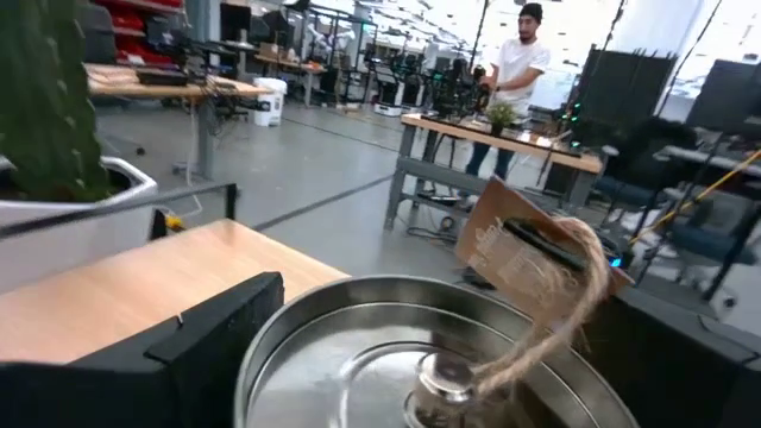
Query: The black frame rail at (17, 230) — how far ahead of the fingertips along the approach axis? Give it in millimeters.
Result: 80 mm
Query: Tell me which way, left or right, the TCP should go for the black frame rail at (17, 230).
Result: left
